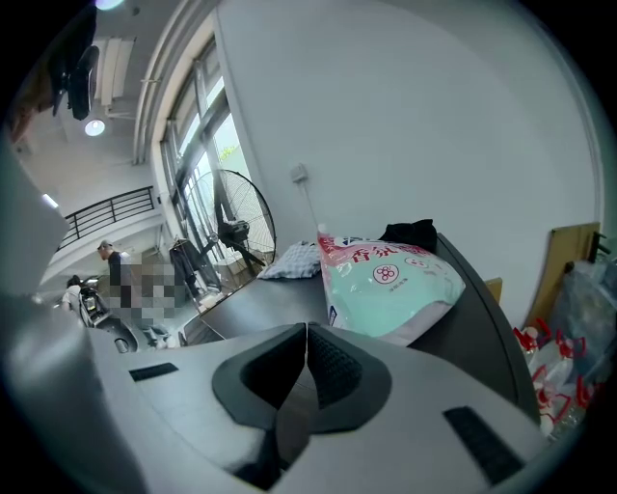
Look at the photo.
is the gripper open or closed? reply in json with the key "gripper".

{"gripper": "closed"}

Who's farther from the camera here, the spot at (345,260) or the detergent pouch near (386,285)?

The spot at (345,260).

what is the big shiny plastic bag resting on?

the plastic bag is on a dark table.

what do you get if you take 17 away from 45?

45 minus 17 is 28.

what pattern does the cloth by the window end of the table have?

a checked pattern

